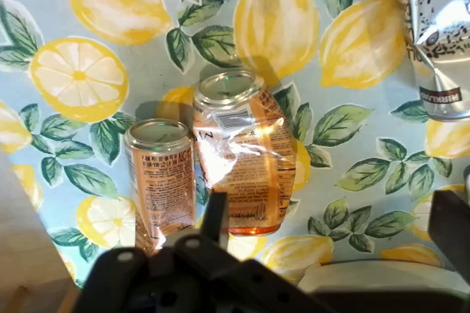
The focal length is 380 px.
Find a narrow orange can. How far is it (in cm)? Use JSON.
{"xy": [245, 140], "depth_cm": 30.5}
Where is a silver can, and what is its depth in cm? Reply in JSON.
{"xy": [451, 16], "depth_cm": 25.8}
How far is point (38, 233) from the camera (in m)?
1.35
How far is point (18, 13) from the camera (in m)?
0.30
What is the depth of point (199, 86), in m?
0.30
